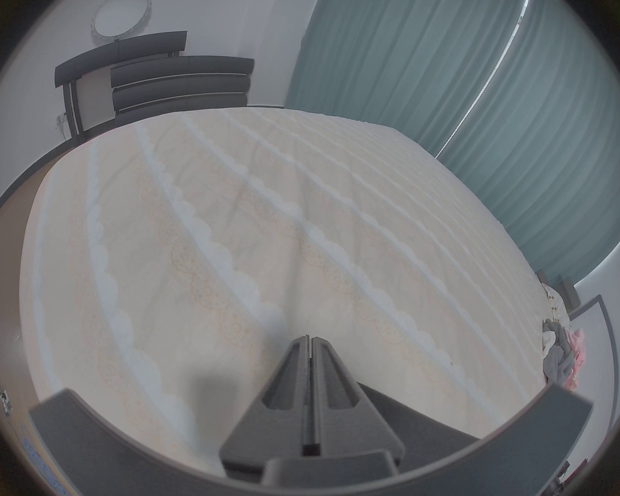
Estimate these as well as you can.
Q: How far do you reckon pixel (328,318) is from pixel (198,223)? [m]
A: Approx. 0.124 metres
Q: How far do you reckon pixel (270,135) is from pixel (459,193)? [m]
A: Approx. 0.679 metres
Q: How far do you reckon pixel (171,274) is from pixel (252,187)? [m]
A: Approx. 0.113 metres
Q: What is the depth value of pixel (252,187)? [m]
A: Approx. 0.171 metres
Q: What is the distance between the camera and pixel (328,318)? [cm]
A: Approx. 11.6 centimetres
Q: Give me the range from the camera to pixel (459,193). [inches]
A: Approx. 20.5 inches
